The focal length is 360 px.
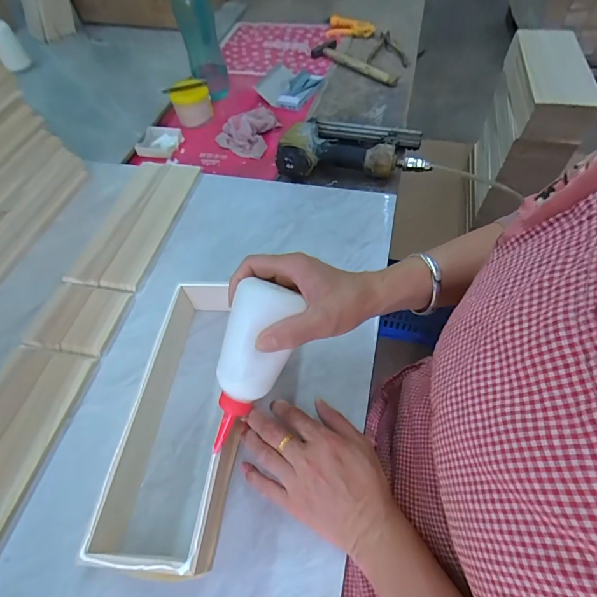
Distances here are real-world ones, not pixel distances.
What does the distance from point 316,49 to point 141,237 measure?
2.316ft

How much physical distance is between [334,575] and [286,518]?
6.1 cm

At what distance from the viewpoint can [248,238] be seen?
55.3 centimetres

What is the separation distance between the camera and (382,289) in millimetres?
321

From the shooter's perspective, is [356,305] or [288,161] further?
[288,161]

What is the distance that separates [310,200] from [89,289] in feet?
1.169

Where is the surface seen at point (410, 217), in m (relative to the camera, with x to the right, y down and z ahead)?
(0.293, -0.211, 0.940)

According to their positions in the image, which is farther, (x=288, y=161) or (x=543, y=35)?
(x=543, y=35)

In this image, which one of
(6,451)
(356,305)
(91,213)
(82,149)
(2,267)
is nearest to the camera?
(356,305)

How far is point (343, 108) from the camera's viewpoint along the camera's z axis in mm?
752

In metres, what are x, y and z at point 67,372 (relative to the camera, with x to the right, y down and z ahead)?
(-0.283, 0.090, 0.439)

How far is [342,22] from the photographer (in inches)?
37.27

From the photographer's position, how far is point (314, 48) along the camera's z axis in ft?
3.009

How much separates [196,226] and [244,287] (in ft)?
1.038

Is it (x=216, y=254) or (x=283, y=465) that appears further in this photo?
(x=216, y=254)

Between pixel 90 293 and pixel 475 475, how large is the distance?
0.509 meters

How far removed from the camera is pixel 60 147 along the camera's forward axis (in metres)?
0.606

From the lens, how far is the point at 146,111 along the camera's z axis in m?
0.790

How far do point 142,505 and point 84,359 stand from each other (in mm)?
191

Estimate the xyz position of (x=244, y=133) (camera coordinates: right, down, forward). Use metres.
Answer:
(-0.107, -0.323, 0.702)

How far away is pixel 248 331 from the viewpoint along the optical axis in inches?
11.41

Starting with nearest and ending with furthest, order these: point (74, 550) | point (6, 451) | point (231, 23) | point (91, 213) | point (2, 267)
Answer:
point (74, 550) → point (6, 451) → point (2, 267) → point (91, 213) → point (231, 23)

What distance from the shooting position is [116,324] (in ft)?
1.553
